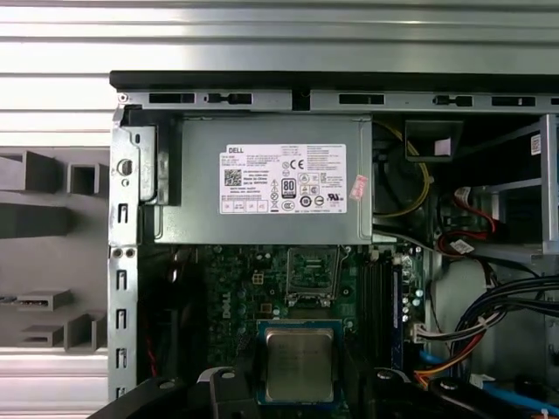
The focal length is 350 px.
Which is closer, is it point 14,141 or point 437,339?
point 437,339

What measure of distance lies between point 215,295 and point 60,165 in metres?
0.215

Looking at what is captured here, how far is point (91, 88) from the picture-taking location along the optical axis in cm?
37.1

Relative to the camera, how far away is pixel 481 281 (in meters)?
0.366

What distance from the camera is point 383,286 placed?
0.345 m

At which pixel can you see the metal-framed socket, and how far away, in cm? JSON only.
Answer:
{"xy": [314, 270], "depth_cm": 35.2}

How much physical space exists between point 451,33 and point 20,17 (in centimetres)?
47.2

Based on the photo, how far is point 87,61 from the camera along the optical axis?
14.66 inches

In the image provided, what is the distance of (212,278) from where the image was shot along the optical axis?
352 millimetres

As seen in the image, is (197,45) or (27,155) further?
(197,45)

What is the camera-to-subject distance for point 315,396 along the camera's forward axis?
147 mm

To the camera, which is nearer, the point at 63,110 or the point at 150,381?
the point at 150,381

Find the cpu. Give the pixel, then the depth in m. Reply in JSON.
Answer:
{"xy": [300, 363], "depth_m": 0.148}

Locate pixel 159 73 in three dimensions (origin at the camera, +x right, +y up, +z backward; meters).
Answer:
(-0.069, 0.081, -0.198)

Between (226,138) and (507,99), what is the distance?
17.1 centimetres

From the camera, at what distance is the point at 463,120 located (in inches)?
8.44

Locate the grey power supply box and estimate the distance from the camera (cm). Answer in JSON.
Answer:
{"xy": [262, 191], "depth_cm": 21.2}

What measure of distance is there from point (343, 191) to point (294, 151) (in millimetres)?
39

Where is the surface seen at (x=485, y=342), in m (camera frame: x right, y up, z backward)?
(0.220, -0.138, -0.366)

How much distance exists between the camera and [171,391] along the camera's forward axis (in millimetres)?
97

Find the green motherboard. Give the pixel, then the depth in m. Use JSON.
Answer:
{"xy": [237, 296], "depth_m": 0.350}
